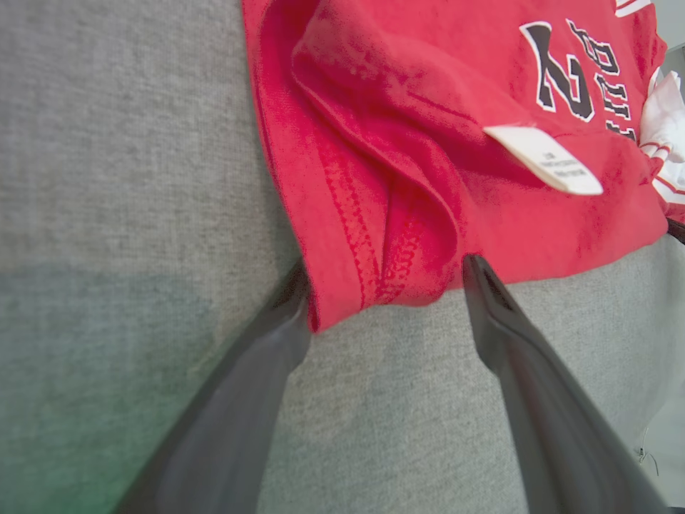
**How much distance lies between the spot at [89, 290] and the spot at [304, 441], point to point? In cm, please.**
6.1 cm

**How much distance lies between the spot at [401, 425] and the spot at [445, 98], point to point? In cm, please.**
9.9 cm

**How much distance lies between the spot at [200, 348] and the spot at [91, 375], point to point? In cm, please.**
2.0 cm

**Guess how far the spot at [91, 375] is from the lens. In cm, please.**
7.2 cm

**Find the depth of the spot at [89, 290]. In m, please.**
0.072 m

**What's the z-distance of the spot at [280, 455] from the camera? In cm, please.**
9.1 cm

